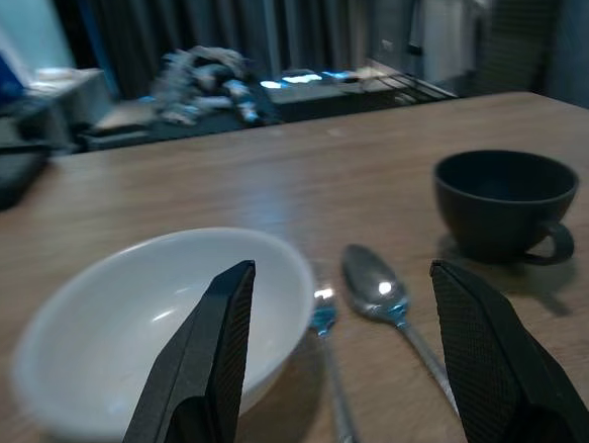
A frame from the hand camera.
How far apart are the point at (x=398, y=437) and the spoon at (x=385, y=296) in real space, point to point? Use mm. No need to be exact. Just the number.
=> 97
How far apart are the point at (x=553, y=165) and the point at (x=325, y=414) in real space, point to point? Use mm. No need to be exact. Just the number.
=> 246
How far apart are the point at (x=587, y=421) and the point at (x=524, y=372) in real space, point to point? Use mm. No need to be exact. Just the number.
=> 10
